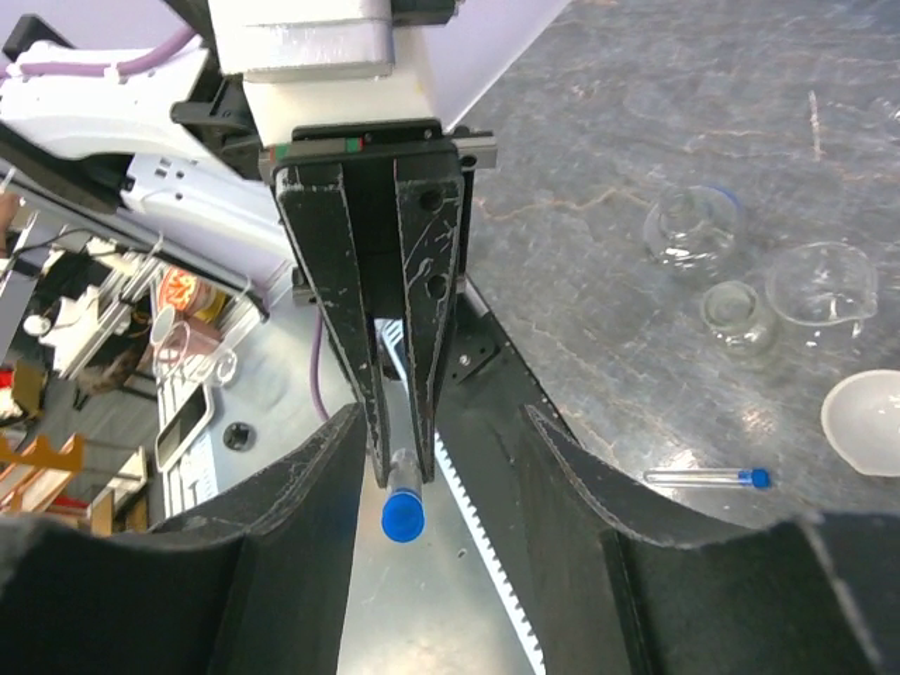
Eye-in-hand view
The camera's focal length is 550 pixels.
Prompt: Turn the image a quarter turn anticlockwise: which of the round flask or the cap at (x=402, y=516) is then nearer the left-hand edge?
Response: The round flask

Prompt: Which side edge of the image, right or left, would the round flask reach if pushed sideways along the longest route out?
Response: Left

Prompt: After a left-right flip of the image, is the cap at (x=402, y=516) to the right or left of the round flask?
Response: Right

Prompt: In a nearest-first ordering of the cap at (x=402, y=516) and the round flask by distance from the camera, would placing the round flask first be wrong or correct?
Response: Wrong

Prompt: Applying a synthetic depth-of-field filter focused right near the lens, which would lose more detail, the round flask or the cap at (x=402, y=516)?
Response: The round flask

